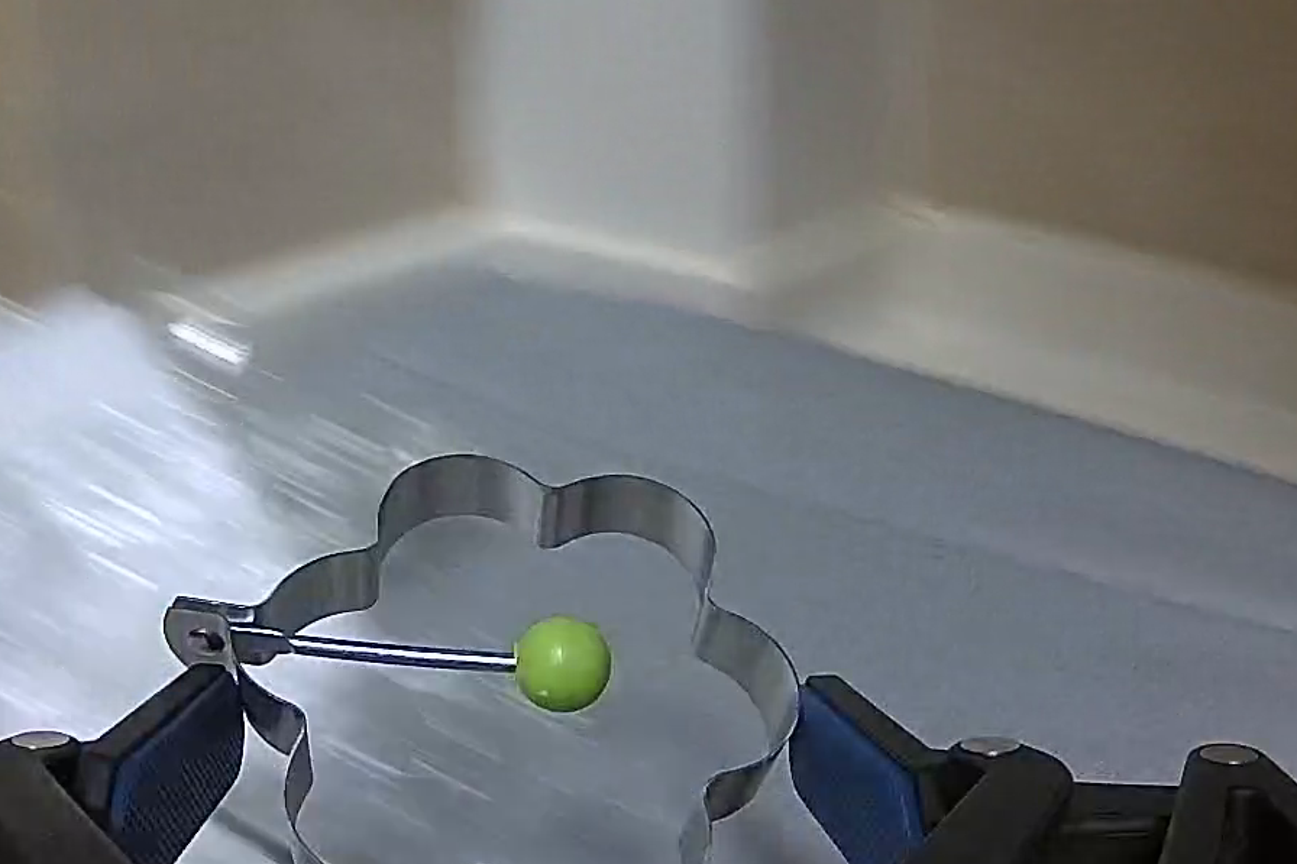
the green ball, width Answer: 1.3 cm.
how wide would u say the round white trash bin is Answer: Not in view.
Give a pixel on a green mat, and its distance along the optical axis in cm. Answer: Not in view.
